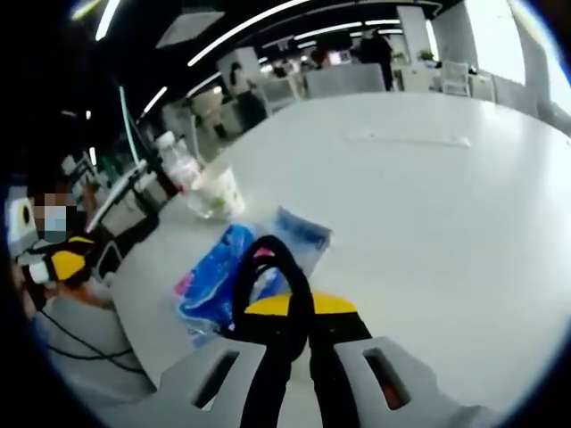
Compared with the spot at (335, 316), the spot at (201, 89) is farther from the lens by 329.6 centimetres.
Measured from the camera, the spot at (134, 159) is 36.0 centimetres away.
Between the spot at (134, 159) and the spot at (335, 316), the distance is 56.0 centimetres.
